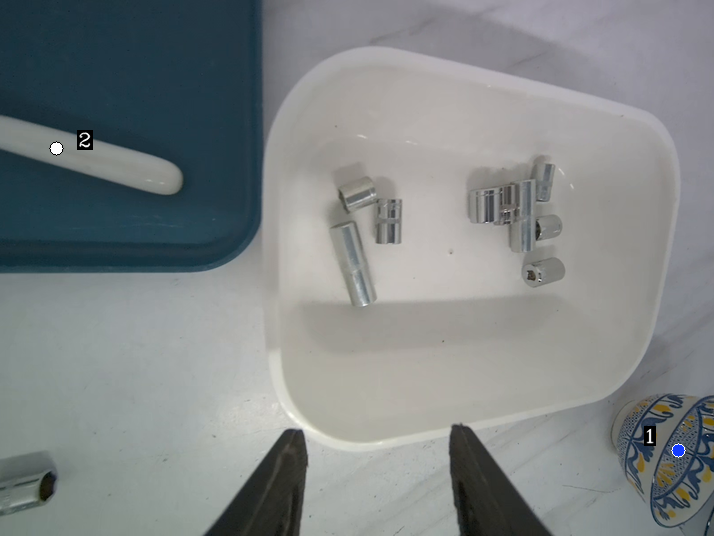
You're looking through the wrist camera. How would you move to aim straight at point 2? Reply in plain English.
About 129 millimeters to the left and 73 millimeters up.
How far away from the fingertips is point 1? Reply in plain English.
Looks like 391 millimeters.
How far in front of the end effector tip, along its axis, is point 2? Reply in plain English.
Estimated 70 millimeters.
